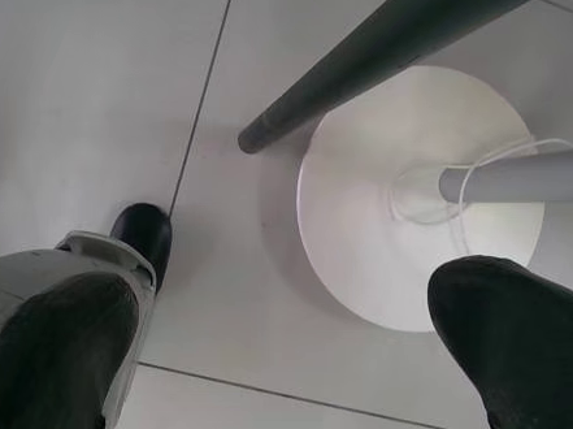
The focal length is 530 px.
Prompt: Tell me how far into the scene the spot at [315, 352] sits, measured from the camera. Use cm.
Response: 65.1 centimetres

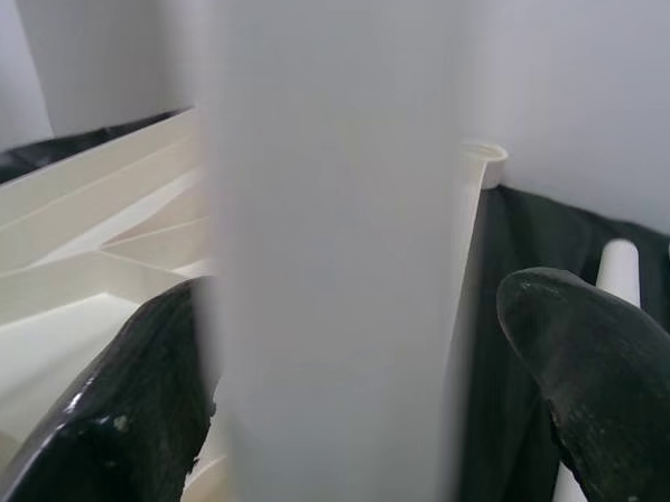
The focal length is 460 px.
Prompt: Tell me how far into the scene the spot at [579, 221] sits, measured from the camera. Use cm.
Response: 45.0 centimetres

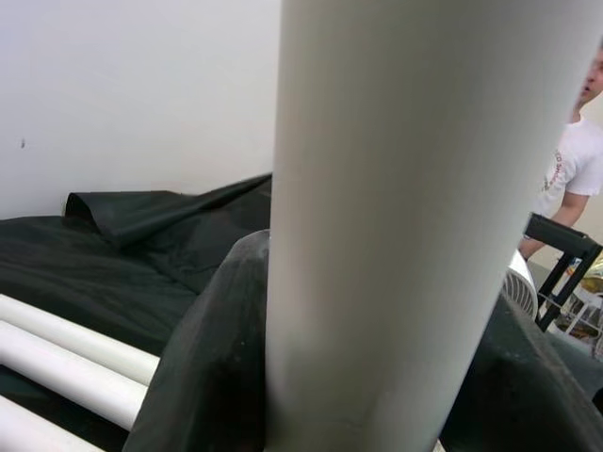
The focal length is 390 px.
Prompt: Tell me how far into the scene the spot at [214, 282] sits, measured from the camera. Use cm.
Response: 7.0 centimetres

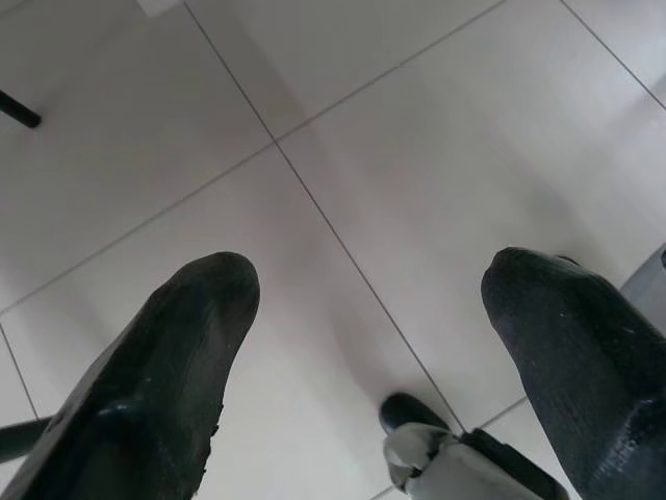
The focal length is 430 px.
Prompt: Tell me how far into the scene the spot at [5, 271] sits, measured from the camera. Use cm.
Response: 79.0 centimetres

